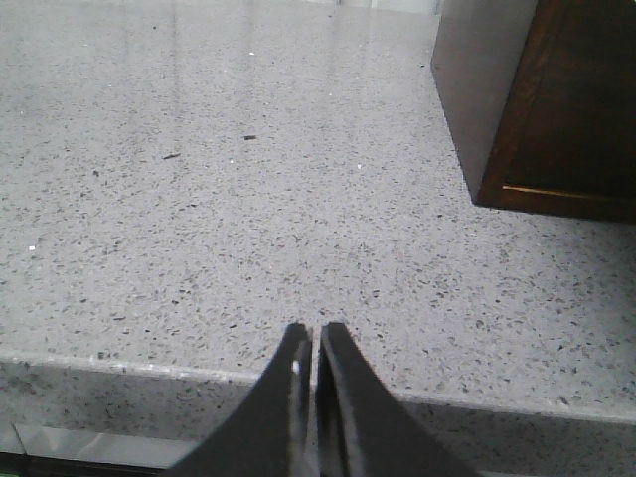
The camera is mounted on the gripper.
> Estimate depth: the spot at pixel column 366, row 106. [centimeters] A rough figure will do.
38 centimeters.
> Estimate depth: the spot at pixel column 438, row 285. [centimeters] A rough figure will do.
21 centimeters.
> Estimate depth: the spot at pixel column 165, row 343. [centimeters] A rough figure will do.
18 centimeters.
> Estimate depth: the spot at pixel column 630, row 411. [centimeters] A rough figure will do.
17 centimeters.
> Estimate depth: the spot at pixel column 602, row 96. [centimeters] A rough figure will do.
23 centimeters.
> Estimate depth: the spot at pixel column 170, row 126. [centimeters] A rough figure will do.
32 centimeters.
